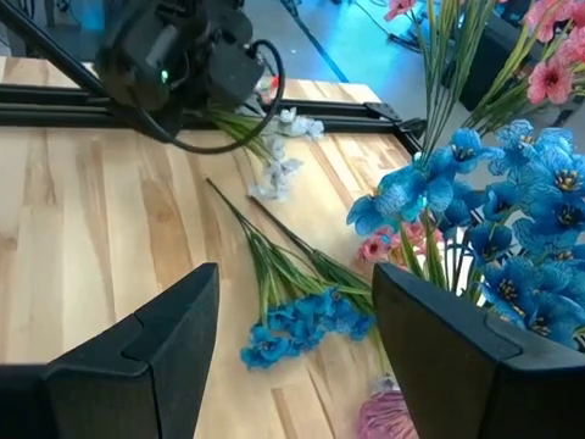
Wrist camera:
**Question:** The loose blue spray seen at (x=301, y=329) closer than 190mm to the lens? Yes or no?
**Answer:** No.

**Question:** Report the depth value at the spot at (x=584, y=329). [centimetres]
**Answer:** 16.9cm.

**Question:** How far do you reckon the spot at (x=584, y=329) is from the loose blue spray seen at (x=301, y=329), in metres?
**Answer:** 0.269m.

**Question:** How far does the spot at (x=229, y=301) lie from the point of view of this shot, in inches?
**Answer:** 17.0in.

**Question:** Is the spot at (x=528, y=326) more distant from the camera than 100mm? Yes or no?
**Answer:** Yes.

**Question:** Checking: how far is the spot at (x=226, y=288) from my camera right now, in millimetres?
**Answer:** 443mm.

